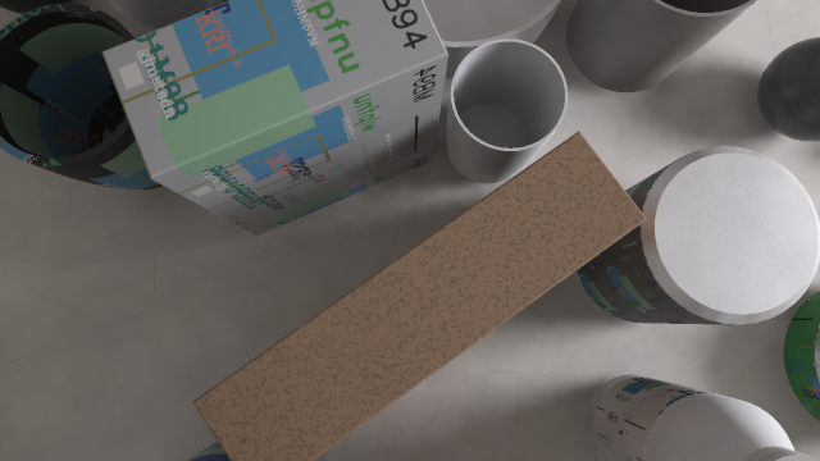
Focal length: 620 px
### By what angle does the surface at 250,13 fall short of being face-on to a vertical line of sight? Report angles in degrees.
0

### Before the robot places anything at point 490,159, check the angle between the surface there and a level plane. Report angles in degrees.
89

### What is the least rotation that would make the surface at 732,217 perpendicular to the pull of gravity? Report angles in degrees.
0

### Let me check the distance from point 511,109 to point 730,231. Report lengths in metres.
0.150

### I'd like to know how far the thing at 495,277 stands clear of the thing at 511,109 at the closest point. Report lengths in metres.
0.009

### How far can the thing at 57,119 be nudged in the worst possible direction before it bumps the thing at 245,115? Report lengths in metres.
0.011

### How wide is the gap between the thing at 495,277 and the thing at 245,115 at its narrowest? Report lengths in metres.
0.047

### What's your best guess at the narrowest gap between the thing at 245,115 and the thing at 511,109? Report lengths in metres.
0.007

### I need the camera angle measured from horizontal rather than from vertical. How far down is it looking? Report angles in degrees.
82

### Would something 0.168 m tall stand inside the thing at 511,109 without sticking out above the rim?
nope

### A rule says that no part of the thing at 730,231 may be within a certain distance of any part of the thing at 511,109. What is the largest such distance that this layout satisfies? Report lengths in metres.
0.045

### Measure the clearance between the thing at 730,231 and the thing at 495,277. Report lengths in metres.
0.005

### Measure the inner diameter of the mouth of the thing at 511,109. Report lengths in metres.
0.051

